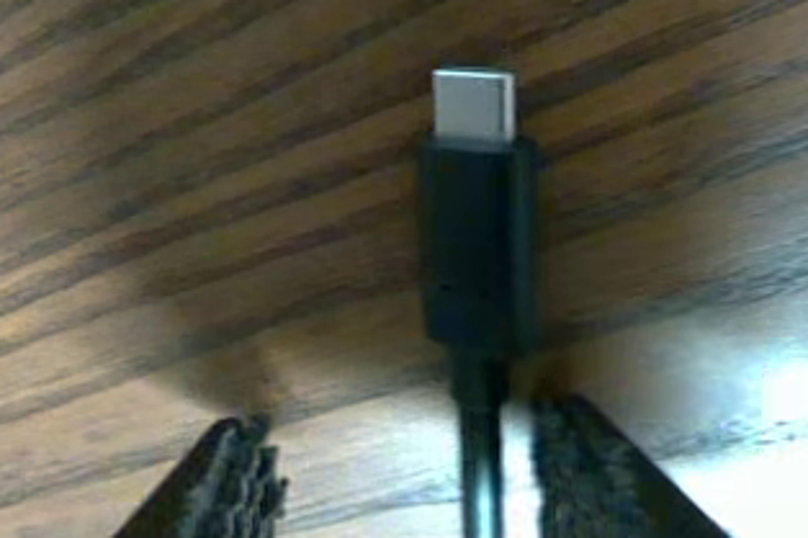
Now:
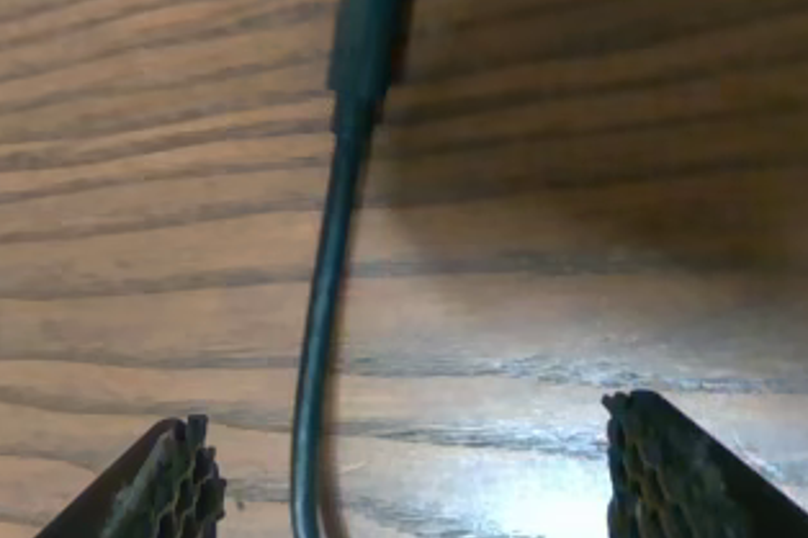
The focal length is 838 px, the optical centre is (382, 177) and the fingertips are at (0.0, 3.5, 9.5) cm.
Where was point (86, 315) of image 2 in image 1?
[74, 511]
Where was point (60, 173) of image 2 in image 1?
out of view
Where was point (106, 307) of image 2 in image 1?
[98, 495]
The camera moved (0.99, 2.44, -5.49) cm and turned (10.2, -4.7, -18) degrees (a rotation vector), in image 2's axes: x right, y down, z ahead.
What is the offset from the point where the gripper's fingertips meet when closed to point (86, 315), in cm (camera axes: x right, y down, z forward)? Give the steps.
In image 1: (74, 511)
Lens distortion: small
Without the rotation = (74, 511) rotated by (-10.2, 4.7, 18) degrees = (13, 571)
Disparity in y = 571 - 315 = 256 px
Pixels from centre = 571 - 177 = 394 px
Depth = (focal length * move down - pixels from centre * move ahead) / disparity = (838 * 2.44 - 394 * (-5.49)) / 256 = (2044.72 - (-2163.06)) / 256 = 4207.78 / 256 = 16.4 cm
Right of the camera = (x - centre x) * depth / focal length = (86 - 382) * 16.4 / 838 = -5.8 cm
Down from the camera = (y - centre y) * depth / focal length = (315 - 177) * 16.4 / 838 = 2.7 cm
From the fingertips = (right, down, depth) - fingertips = (-5.8, 2.7, 16.4) - (0.0, 3.5, 9.5) = (-5.8, -0.8, 6.9) cm
Between the fingers? no
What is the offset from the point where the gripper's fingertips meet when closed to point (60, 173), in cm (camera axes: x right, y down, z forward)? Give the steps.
In image 1: out of view, so can't triangulate
Depth by eye: about 16.4 cm
Right of the camera = (x - centre x) * depth / focal length = (60 - 382) * 16.4 / 838 = -6.3 cm
Down from the camera = (y - centre y) * depth / focal length = (173 - 177) * 16.4 / 838 = -0.1 cm
From the fingertips = (right, down, depth) - fingertips = (-6.3, -0.1, 16.4) - (0.0, 3.5, 9.5) = (-6.3, -3.6, 6.9) cm
Between the fingers? no
